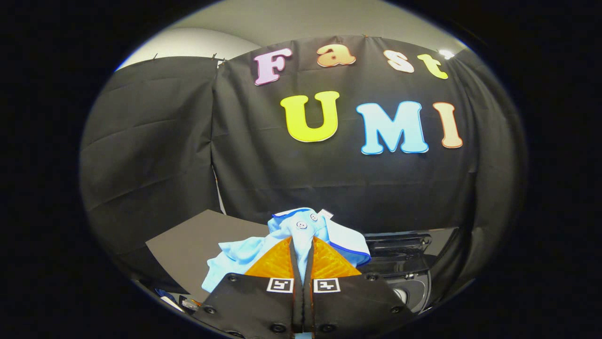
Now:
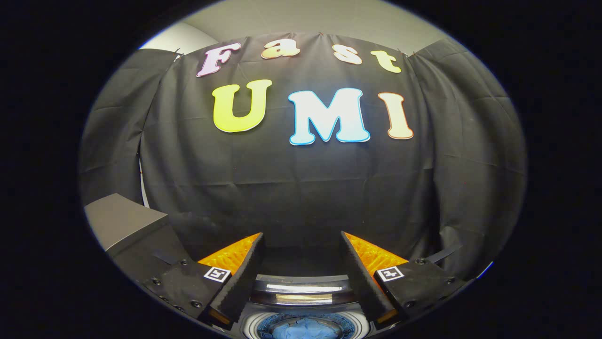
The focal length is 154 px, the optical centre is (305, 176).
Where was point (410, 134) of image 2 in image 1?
[460, 143]
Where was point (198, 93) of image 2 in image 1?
[263, 103]
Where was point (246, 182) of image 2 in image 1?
[325, 185]
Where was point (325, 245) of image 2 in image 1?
hidden
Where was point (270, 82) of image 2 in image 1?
[337, 94]
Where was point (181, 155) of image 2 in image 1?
[259, 162]
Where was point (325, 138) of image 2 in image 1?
[392, 149]
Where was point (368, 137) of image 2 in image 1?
[426, 149]
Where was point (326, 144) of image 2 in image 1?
[392, 154]
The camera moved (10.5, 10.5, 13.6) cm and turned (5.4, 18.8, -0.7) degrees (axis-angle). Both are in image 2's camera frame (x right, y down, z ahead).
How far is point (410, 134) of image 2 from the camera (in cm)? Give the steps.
Match in image 1: (460, 143)
Lens distortion: too large to triangulate
Depth by eye ≈ 62.6 cm
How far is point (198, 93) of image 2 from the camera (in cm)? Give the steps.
Match in image 1: (263, 103)
Lens distortion: too large to triangulate
Depth by eye ≈ 56.7 cm
